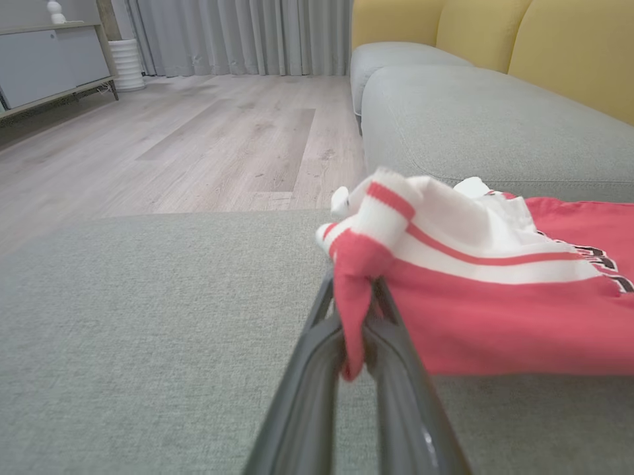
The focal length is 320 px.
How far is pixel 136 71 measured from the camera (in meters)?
2.751

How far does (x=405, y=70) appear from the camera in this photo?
112.3cm

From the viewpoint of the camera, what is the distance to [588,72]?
823 millimetres

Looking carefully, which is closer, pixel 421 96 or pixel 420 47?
pixel 421 96

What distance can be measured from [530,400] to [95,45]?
9.726 feet

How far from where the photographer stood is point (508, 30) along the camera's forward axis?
127.4cm

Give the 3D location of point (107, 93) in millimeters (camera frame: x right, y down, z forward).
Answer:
(-1655, -1148, 2740)

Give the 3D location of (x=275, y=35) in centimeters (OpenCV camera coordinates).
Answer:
(-38.5, -192.3, 316.4)

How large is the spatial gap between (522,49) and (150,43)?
3.352 metres

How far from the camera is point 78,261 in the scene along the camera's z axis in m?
0.277

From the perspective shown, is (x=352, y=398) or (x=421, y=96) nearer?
(x=352, y=398)

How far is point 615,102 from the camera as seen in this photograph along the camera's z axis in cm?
72.5

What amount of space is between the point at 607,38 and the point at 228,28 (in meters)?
3.220

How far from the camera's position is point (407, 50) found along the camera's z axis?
5.872ft

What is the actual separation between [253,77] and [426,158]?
10.398 ft

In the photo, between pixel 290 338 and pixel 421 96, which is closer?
pixel 290 338

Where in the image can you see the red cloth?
(352, 284)

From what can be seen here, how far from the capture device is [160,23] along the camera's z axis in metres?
3.167
